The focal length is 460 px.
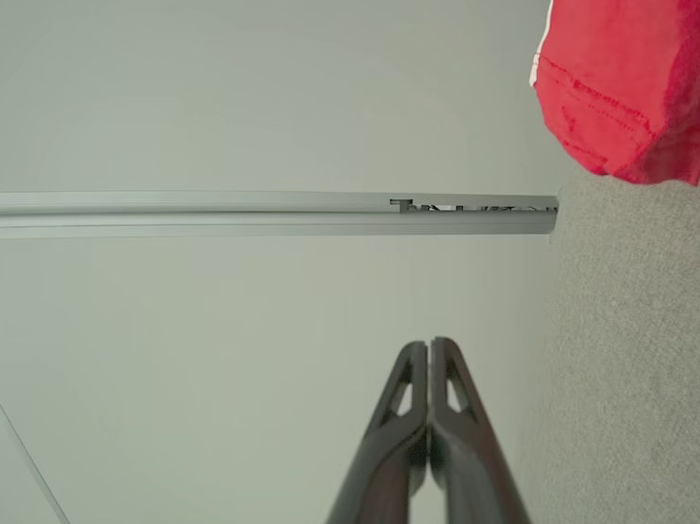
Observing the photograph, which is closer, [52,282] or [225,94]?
[225,94]

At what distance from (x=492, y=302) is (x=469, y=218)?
152 millimetres

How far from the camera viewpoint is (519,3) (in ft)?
2.005

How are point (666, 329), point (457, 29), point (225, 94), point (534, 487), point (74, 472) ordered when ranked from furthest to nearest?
point (74, 472) → point (225, 94) → point (457, 29) → point (534, 487) → point (666, 329)

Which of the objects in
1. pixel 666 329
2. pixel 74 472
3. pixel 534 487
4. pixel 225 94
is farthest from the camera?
pixel 74 472

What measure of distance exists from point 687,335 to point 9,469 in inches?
44.99

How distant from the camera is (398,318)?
78.2 cm

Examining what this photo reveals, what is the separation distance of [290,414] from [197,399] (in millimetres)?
169

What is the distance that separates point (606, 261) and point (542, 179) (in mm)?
447

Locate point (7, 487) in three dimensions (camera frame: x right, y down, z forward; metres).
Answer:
(-0.662, 0.440, 0.939)

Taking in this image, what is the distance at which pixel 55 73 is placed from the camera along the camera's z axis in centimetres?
71.6

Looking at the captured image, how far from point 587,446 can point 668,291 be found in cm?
14.4

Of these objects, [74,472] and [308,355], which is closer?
[308,355]

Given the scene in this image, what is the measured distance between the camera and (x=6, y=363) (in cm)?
87.9

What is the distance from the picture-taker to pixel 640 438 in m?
0.212

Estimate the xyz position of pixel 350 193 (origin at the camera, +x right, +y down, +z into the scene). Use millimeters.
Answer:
(1, -102, 723)

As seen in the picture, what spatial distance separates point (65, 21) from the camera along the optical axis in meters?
0.691

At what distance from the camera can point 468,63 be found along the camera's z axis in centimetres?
64.3

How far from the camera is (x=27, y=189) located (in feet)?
2.501

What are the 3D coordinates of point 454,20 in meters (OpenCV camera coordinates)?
(0.139, -0.318, 0.629)

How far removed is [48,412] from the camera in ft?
2.964

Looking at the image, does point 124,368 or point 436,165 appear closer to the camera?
point 436,165

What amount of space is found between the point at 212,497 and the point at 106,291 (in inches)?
18.25
